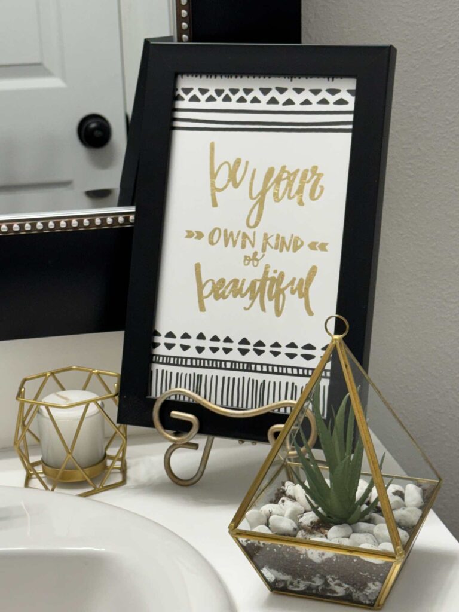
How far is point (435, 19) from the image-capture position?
742 mm

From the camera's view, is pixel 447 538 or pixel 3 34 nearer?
pixel 447 538

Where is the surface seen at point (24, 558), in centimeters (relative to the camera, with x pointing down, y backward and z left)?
(18, -51, 15)

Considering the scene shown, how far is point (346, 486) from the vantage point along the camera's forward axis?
465mm

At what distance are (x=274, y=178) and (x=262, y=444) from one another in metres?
0.25

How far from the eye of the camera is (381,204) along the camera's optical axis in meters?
0.57

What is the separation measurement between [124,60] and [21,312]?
25 cm

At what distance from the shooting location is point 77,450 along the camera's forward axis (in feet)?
2.04

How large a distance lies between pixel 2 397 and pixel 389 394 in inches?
17.0

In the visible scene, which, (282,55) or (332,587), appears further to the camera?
(282,55)

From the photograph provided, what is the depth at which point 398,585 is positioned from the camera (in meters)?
0.48

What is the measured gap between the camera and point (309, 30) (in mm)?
747

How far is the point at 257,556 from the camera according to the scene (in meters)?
0.46

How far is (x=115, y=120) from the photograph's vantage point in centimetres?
66

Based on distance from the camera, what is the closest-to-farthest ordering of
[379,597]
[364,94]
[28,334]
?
1. [379,597]
2. [364,94]
3. [28,334]

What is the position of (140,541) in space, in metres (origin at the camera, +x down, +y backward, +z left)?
(0.17, -0.50, 0.06)

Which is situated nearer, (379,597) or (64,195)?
(379,597)

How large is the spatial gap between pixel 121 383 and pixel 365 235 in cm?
24

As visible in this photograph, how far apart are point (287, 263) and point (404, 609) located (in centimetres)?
27

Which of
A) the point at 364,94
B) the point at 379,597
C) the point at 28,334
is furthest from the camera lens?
the point at 28,334

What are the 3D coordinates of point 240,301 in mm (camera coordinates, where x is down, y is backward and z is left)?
(-4, -598, -9)

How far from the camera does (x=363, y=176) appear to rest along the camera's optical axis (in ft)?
1.86

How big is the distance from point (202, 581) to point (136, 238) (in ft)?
0.96
